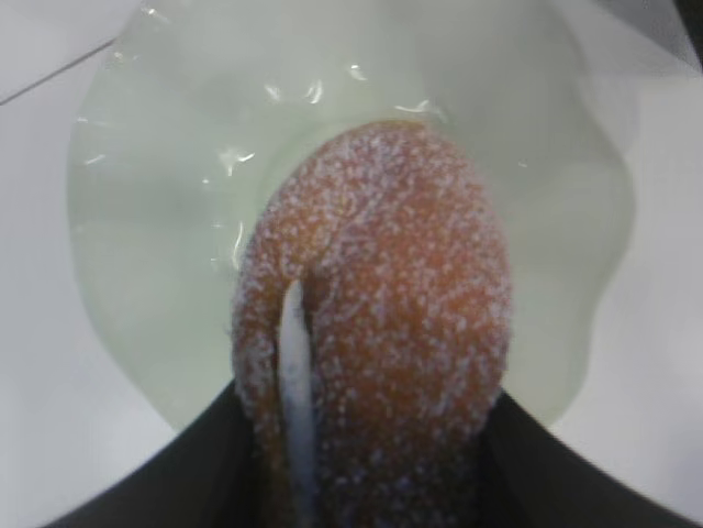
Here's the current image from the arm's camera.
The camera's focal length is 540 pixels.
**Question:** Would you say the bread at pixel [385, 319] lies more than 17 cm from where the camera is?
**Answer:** No

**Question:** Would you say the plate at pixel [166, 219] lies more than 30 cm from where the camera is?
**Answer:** No

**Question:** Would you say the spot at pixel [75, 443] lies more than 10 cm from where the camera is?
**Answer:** Yes

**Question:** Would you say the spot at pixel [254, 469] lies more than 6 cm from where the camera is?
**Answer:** Yes

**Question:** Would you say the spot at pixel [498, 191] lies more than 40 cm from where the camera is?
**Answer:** No

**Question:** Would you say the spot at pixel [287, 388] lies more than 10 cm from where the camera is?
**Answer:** No

